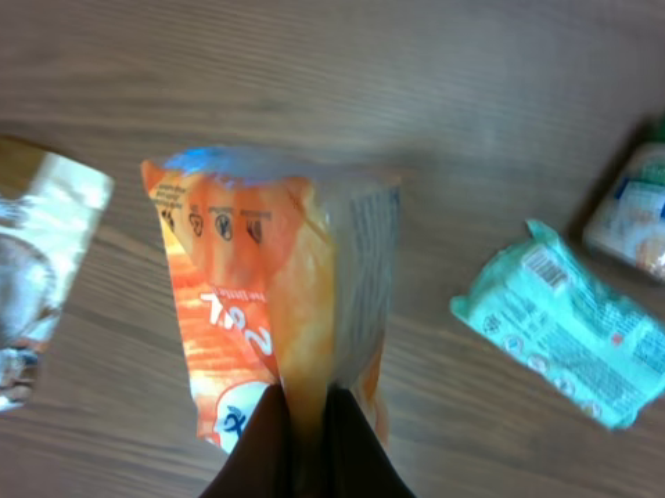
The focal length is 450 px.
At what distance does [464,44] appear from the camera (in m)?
0.273

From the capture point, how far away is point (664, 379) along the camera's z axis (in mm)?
252

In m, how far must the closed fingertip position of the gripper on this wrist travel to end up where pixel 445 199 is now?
0.220

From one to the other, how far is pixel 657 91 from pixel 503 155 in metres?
0.089

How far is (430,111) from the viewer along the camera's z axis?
283 millimetres

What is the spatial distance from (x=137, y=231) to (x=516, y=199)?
26.8cm

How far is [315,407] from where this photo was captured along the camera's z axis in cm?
8.1

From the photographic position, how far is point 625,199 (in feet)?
0.750

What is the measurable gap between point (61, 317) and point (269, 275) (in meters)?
0.357

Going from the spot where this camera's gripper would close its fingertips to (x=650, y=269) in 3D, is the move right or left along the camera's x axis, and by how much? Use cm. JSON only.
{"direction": "right", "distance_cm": 15.4}

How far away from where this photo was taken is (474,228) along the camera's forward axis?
0.953 ft

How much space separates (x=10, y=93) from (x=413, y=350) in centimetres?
36.0

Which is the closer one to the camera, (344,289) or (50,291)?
(344,289)

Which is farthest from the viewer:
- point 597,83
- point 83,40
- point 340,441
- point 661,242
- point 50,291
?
point 50,291

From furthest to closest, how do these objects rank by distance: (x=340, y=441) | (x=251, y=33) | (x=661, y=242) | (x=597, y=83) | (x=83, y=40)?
(x=83, y=40) → (x=251, y=33) → (x=597, y=83) → (x=661, y=242) → (x=340, y=441)

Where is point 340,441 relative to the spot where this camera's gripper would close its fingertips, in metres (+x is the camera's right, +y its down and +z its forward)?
(0.004, -0.004, -0.024)

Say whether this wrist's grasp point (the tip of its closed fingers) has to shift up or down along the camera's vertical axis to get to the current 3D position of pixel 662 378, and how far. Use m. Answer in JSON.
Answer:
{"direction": "down", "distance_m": 0.038}

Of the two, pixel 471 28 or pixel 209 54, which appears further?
pixel 209 54

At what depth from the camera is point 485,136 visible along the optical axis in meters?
0.280

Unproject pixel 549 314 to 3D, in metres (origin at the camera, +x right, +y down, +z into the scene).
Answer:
(0.127, 0.039, 0.267)

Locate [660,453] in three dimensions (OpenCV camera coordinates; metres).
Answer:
(0.211, 0.132, 0.293)

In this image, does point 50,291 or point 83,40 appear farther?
point 50,291

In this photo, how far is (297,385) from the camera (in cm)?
8.1

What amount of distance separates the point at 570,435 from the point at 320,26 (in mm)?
315

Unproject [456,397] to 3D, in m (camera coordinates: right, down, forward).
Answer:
(0.085, 0.103, 0.312)

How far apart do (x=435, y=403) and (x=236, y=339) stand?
0.255m

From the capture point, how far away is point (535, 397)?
302 mm
